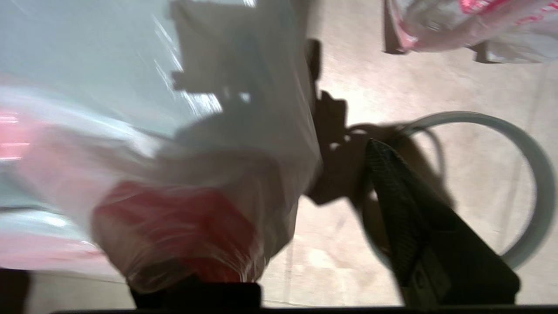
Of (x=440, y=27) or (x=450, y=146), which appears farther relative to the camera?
(x=450, y=146)

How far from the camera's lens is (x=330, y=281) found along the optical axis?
43.4 cm

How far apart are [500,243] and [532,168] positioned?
114 mm

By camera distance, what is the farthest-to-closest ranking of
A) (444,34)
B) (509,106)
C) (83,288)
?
(83,288), (509,106), (444,34)

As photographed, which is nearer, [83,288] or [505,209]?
[505,209]

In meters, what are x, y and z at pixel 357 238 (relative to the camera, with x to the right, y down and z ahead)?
(0.115, 0.121, 0.417)

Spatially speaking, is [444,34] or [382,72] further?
[382,72]

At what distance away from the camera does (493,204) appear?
0.389 meters

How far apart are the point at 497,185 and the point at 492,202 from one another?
24 mm

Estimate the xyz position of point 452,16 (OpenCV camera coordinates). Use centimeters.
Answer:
(13.3, -10.8, 21.4)

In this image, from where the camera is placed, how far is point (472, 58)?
1.169 ft

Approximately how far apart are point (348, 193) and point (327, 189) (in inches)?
1.26

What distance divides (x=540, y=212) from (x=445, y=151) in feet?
0.523

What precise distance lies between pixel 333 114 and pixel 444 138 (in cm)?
15.3

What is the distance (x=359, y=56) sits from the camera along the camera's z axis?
0.370 meters

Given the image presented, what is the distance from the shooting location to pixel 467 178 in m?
0.386

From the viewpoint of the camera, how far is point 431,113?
37.4 centimetres

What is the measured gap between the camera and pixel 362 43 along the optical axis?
1.201ft

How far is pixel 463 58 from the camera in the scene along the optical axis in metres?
0.358

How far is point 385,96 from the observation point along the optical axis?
1.233 feet

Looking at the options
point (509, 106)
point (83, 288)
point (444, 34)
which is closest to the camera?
point (444, 34)

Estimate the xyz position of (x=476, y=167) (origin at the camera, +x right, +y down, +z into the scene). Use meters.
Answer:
(0.270, 0.014, 0.382)

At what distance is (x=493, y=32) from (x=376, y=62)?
0.582ft
